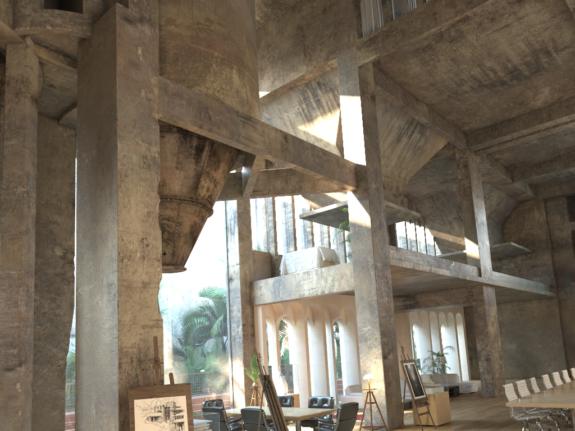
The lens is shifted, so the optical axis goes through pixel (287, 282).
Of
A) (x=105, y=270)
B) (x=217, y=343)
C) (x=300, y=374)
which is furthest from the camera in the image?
(x=217, y=343)

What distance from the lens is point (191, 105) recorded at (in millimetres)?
8341

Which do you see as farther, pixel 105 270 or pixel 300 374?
pixel 300 374

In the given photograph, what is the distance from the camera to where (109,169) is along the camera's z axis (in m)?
6.24

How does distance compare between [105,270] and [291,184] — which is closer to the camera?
[105,270]

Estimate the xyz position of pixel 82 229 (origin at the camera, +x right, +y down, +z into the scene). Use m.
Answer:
(-2.74, -0.71, 6.61)

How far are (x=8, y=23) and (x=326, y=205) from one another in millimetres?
10546

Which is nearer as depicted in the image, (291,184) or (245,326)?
(291,184)

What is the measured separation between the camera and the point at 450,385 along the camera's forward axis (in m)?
18.7

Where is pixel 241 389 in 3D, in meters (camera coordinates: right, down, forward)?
(-1.32, 3.08, 14.19)

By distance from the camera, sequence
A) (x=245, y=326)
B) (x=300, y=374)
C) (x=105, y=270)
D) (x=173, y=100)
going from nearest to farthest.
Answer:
(x=105, y=270)
(x=173, y=100)
(x=245, y=326)
(x=300, y=374)

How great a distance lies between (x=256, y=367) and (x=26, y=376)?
7947mm

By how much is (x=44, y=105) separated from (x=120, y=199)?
414 cm

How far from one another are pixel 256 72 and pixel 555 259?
1984 centimetres

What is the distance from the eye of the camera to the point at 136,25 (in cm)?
664

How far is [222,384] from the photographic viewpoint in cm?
5139

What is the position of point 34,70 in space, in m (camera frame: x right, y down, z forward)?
(-3.63, -3.04, 7.08)

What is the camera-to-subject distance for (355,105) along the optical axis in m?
12.2

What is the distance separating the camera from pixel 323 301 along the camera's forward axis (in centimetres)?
1694

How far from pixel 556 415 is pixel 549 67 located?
9513 mm

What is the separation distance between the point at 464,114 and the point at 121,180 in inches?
536

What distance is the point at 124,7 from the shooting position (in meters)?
6.53

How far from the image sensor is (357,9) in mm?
12568
